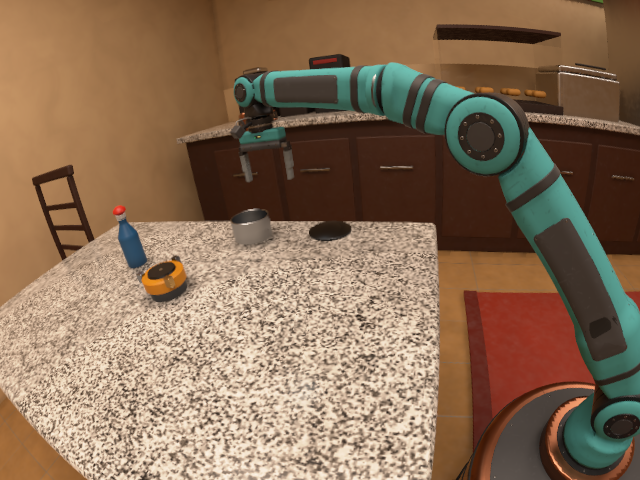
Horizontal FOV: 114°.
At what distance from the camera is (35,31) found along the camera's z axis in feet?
3.988

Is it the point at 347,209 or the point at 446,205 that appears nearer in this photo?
the point at 446,205

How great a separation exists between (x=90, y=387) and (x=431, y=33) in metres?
3.512

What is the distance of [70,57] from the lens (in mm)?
1559

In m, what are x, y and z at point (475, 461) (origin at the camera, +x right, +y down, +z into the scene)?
(0.356, 0.506, 0.552)

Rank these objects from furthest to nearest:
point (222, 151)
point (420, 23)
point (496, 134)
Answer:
1. point (420, 23)
2. point (222, 151)
3. point (496, 134)

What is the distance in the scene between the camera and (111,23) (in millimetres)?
1817

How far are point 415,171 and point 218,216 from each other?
165.9 centimetres

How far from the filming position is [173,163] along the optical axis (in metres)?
2.815

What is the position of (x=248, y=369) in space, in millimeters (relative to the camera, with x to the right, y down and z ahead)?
(-117, 212, 488)

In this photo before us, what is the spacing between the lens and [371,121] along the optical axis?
195.9cm

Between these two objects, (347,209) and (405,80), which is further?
(347,209)

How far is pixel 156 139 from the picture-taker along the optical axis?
2566mm

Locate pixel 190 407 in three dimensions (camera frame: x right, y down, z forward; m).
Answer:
(-0.199, 0.257, 0.420)

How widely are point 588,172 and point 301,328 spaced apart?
7.246ft

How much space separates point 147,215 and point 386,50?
2782 mm

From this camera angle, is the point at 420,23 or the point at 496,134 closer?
the point at 496,134

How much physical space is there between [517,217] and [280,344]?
1.437 ft

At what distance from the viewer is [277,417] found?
1.311ft

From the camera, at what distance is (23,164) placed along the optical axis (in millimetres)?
1384

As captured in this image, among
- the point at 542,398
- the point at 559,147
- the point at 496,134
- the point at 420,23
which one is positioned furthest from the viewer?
the point at 420,23

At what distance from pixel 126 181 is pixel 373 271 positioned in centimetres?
238.8

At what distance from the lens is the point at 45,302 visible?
0.727 m
